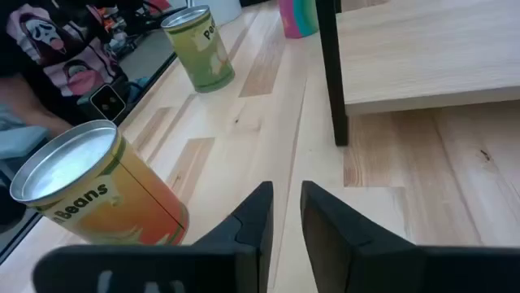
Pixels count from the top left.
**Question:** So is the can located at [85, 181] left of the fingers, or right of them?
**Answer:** left

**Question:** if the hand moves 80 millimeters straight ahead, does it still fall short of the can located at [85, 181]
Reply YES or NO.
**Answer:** NO

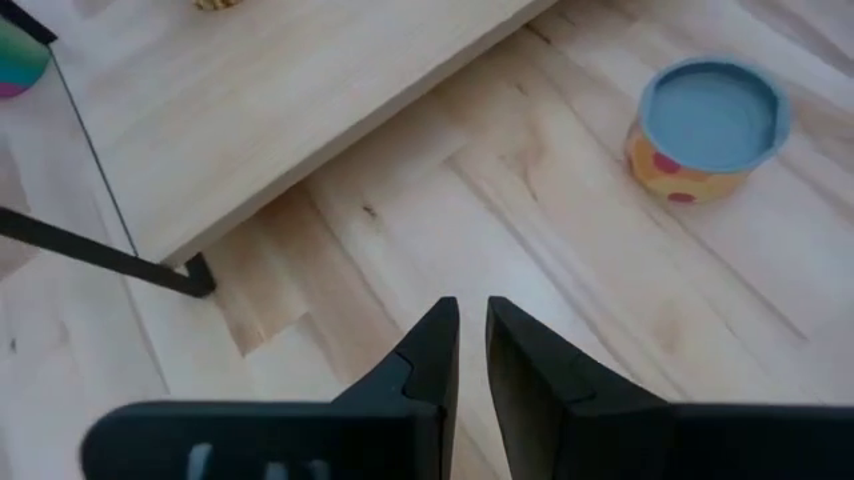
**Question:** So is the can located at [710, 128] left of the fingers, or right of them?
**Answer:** right

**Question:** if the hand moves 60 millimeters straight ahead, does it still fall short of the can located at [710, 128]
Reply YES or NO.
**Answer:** YES

